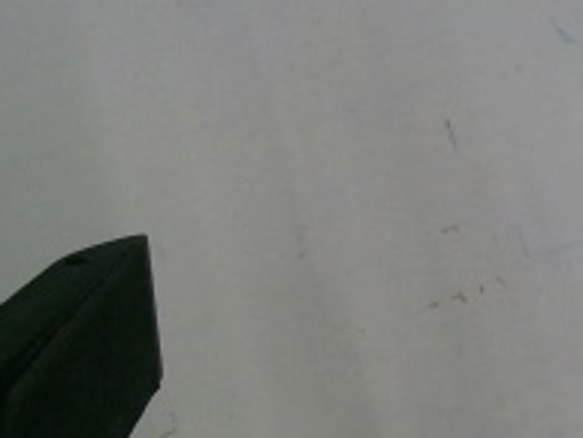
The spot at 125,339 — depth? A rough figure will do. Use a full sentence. The z-distance from the camera to the spot at 125,339 is 9 centimetres.
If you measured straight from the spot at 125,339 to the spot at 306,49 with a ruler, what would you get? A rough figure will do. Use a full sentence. A straight line from the spot at 125,339 to the spot at 306,49 would be 21 centimetres long.
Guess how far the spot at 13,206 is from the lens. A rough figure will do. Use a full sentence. The camera is separated from the spot at 13,206 by 26 centimetres.
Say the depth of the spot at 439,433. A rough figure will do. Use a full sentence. Along the camera's viewing axis, the spot at 439,433 is 24 centimetres out.
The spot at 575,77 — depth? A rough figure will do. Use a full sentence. In this image, the depth of the spot at 575,77 is roughly 28 centimetres.
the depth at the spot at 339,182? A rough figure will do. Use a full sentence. Looking through the camera, the spot at 339,182 is about 26 centimetres away.
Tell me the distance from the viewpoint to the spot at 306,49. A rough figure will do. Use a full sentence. From the look of it, the spot at 306,49 is 28 centimetres from the camera.
